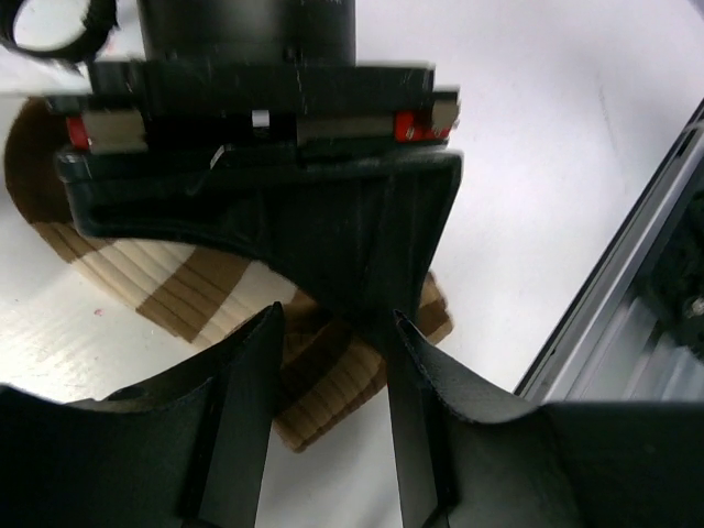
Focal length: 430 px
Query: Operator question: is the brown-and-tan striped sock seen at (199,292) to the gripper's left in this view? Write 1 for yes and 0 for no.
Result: 1
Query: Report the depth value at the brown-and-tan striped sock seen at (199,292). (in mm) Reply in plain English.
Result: Roughly 171 mm.
